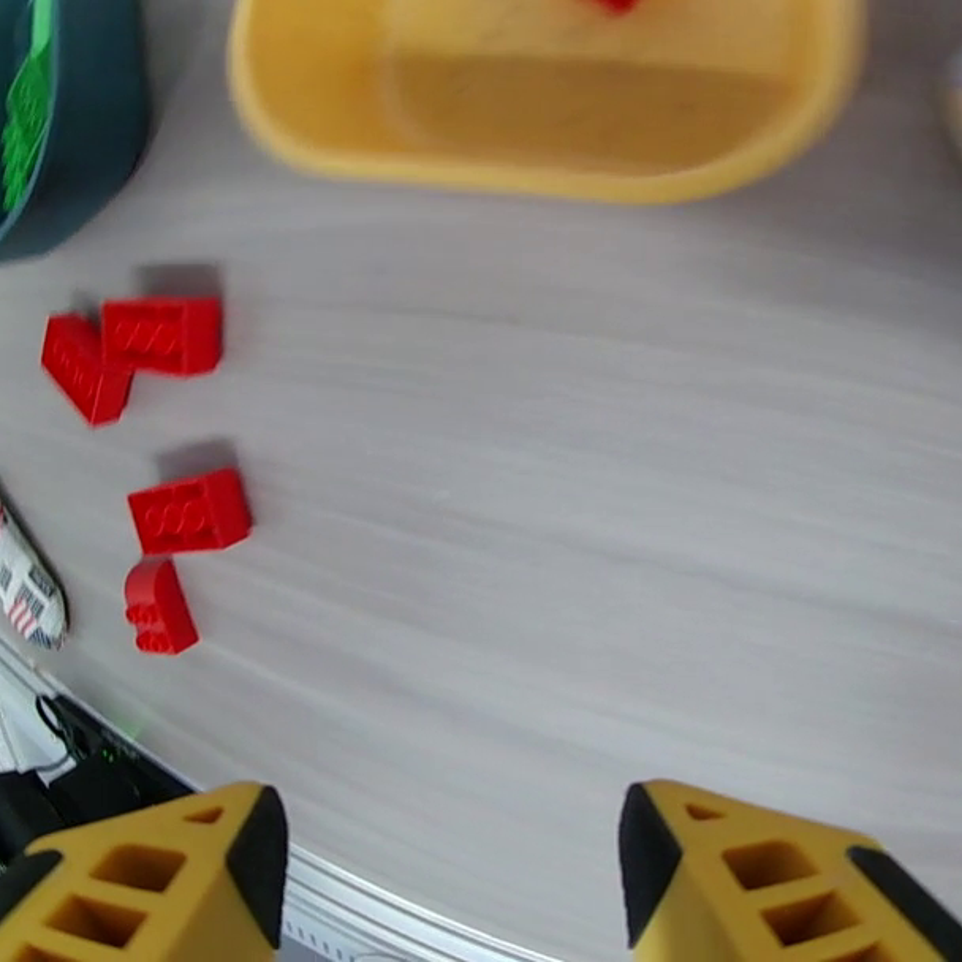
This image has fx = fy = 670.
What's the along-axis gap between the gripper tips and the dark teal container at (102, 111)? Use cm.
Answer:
Moving straight along its axis, the tool tip reaches the level of the dark teal container after 21.4 centimeters.
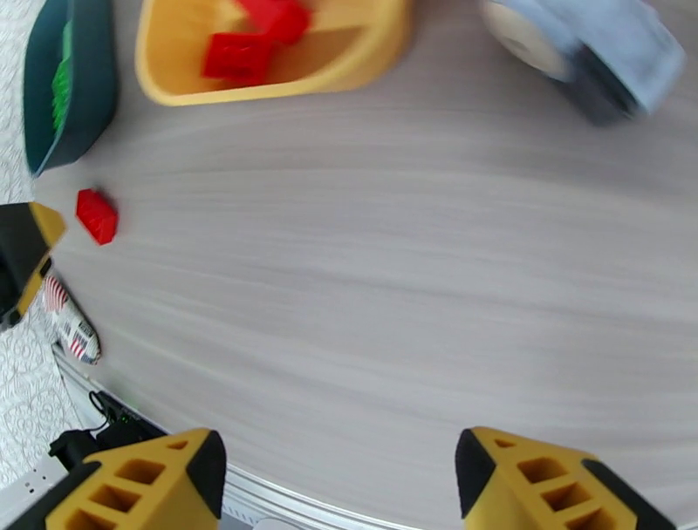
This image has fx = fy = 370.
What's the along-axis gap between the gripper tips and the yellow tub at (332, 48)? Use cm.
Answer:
Moving straight along its axis, the tool tip reaches the level of the yellow tub after 16.5 centimeters.
